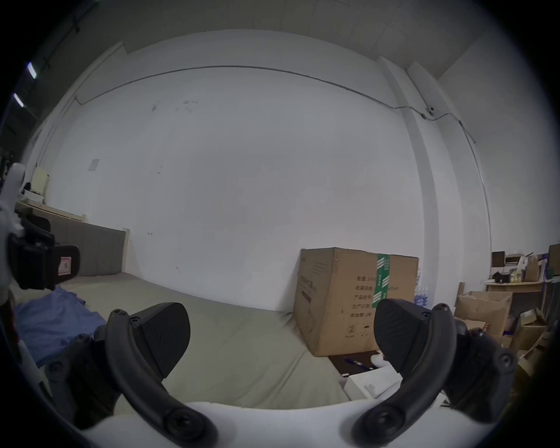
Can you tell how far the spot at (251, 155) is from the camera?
Around 1.33m.
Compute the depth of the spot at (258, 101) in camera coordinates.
Approximately 1.46m.
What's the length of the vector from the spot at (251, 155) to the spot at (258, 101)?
~0.75m
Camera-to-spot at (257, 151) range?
Depth: 1.35m.
